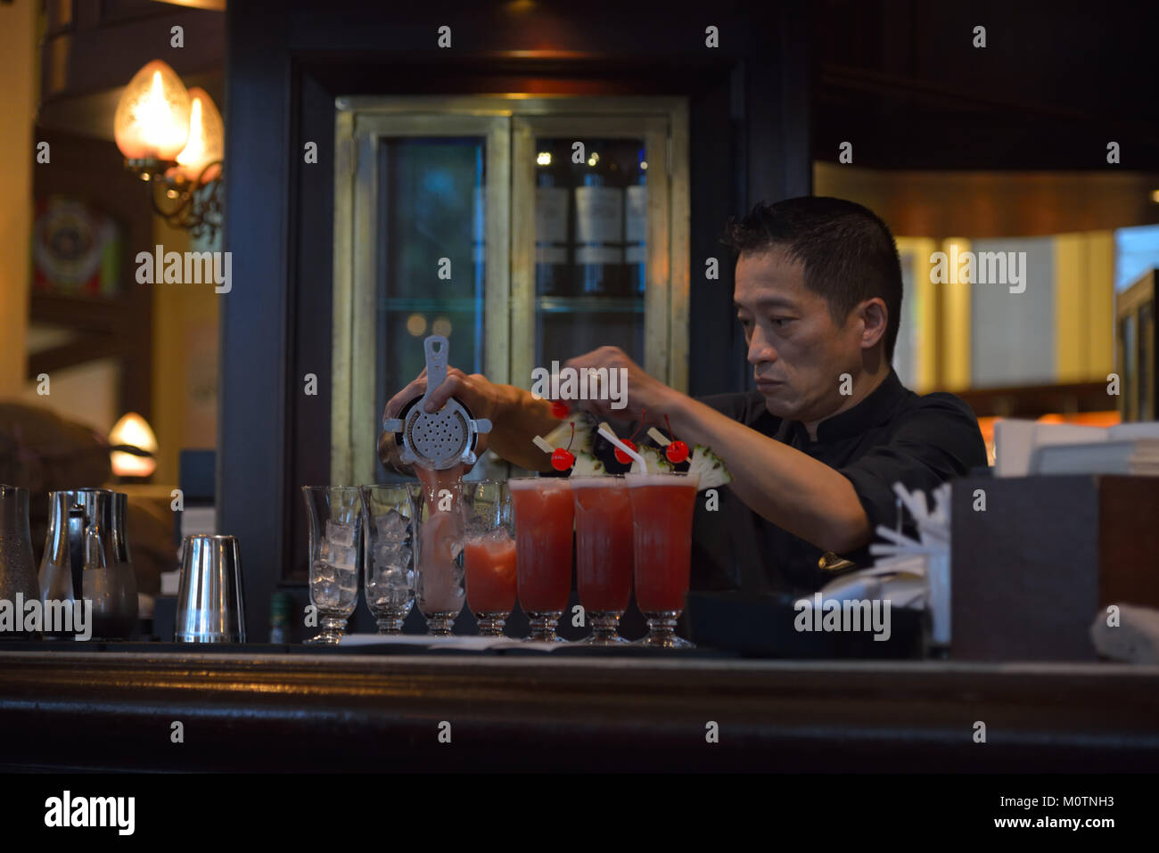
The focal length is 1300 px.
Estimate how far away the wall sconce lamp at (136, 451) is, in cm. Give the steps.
Edges: (133, 412), (133, 480)
True size ≈ 35.2 cm
Size in the image = 480 - 412 = 68 px
Depth = focal length · true size / size in the image = 1300 · 35.2 / 68 = 672.9 cm
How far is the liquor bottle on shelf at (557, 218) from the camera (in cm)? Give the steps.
Edges: (555, 140), (554, 296)
True size ≈ 37.5 cm
Size in the image = √((555 - 554)² + (296 - 140)²) = 156 px
Depth = focal length · true size / size in the image = 1300 · 37.5 / 156 = 312.5 cm
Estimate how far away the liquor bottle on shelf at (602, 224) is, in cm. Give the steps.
Edges: (599, 173), (598, 293)
True size ≈ 29.0 cm
Size in the image = √((599 - 598)² + (293 - 173)²) = 120 px
Depth = focal length · true size / size in the image = 1300 · 29.0 / 120 = 314.2 cm
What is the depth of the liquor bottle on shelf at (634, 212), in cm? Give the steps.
Edges: (637, 148), (636, 294)
True size ≈ 35.0 cm
Size in the image = √((637 - 636)² + (294 - 148)²) = 146 px
Depth = focal length · true size / size in the image = 1300 · 35.0 / 146 = 311.6 cm
